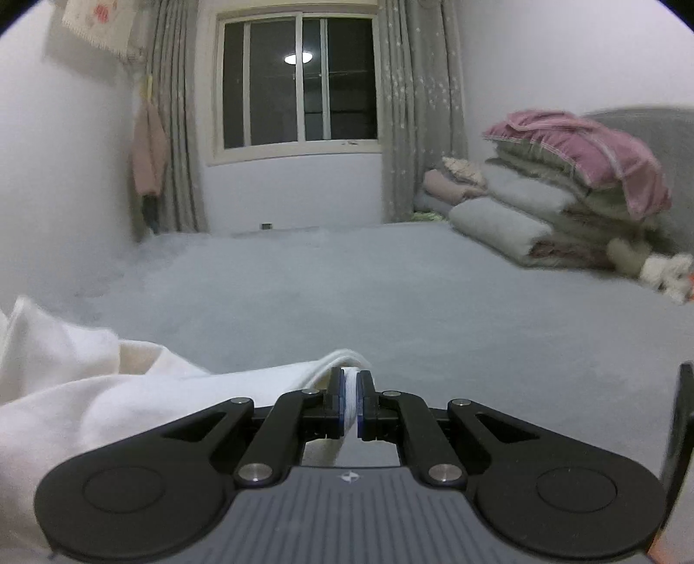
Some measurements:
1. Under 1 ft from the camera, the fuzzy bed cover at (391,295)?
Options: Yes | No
No
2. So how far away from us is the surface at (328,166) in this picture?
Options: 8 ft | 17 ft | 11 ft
8 ft
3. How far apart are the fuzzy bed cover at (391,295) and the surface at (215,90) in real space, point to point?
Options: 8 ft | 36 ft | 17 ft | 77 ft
8 ft
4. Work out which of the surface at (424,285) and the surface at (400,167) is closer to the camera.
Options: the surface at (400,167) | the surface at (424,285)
the surface at (424,285)
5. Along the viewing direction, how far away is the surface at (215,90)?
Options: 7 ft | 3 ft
7 ft
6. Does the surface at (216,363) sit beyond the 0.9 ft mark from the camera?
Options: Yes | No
Yes
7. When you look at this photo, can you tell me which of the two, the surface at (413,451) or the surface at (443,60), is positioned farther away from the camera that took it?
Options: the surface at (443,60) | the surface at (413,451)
the surface at (443,60)
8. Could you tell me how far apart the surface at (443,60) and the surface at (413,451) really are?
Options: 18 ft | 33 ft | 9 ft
9 ft
